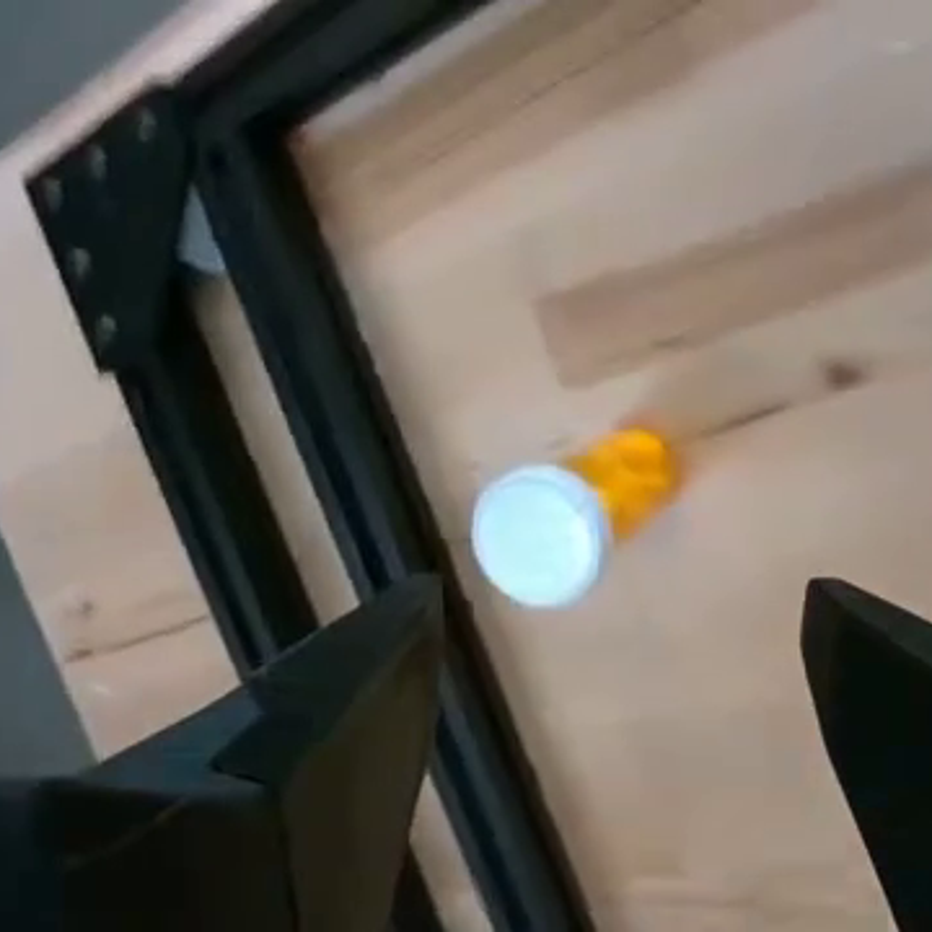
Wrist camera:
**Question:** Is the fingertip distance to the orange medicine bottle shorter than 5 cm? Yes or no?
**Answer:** No

